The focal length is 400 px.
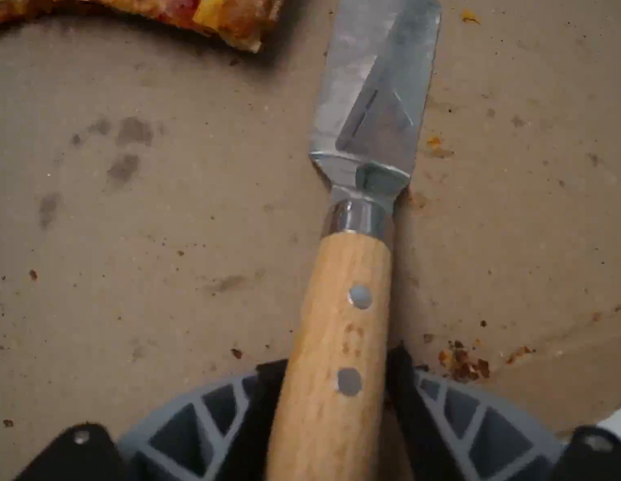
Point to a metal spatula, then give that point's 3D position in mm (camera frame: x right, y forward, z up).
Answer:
(374, 81), at (28, 172, 71)

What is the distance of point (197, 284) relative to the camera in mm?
135

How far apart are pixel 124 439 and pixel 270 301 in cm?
6.7

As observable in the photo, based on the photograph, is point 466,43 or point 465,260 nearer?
point 465,260

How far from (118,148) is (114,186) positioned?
0.017m

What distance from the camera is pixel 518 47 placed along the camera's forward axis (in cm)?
19.7

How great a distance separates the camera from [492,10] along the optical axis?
0.679 ft

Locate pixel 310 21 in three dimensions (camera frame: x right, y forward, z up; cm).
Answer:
(-0.1, 18.8, 10.7)

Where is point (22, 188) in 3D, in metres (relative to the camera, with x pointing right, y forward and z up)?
(-0.110, 0.144, 0.021)

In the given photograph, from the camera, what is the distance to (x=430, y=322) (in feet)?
0.445

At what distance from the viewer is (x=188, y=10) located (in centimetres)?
15.8

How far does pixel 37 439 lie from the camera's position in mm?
112

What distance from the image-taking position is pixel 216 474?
67 millimetres

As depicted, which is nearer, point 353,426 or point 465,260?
point 353,426

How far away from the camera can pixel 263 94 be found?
16.8cm

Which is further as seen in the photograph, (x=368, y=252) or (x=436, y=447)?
(x=368, y=252)

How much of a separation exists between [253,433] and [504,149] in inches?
6.10

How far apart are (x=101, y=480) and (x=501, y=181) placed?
0.552 feet
